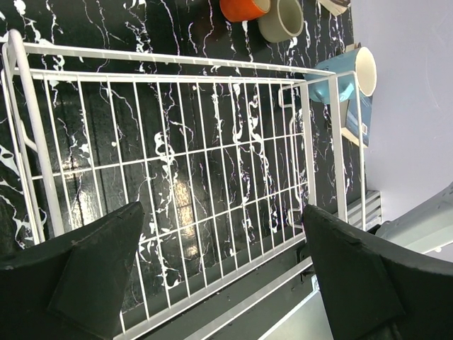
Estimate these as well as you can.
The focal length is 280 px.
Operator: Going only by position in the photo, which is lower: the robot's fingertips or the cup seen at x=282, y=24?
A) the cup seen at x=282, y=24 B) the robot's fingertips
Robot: B
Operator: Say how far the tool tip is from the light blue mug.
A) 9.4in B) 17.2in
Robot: B
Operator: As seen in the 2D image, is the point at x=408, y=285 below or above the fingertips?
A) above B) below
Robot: B
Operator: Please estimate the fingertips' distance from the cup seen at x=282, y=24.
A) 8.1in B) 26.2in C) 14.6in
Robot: C
